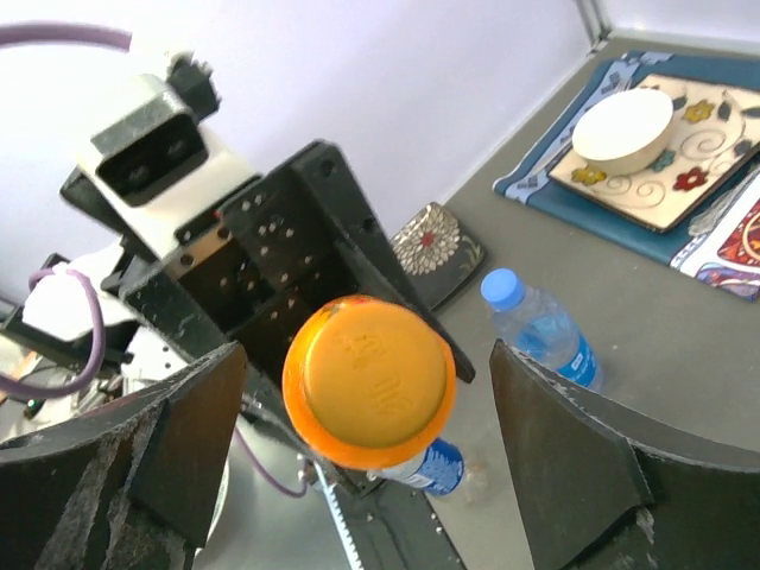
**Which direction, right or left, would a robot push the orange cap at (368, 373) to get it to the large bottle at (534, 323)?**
right

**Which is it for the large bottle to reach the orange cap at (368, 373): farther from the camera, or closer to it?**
closer

